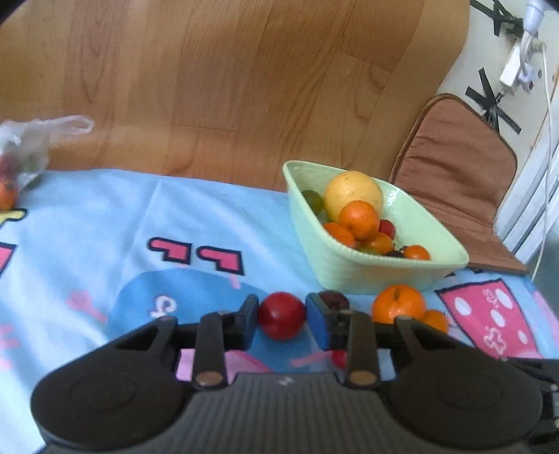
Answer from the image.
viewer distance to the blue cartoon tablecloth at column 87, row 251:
160 mm
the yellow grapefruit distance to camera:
248 mm
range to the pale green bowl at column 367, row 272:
178 mm
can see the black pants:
no
